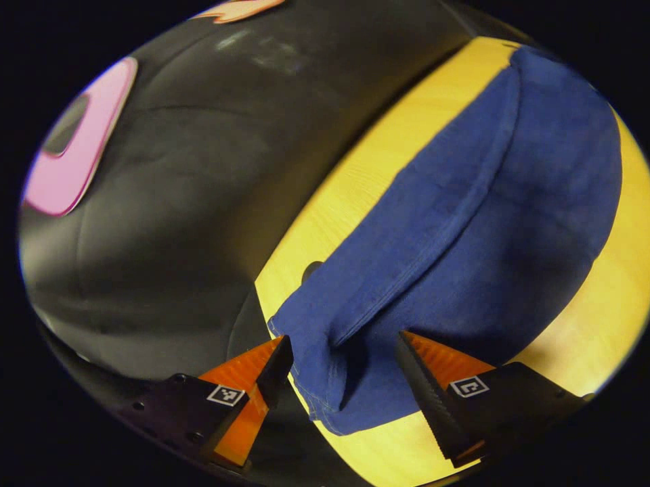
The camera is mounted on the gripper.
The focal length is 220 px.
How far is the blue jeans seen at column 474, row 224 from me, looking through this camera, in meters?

I'd estimate 0.128 meters.

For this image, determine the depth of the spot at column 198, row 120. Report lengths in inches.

Approximately 7.5 inches.

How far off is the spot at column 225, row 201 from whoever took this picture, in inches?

Looks like 11.2 inches.

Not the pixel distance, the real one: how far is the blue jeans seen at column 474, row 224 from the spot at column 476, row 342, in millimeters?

I get 93 millimeters.

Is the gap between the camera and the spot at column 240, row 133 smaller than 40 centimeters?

Yes.

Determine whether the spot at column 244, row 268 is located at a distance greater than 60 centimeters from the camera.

No.

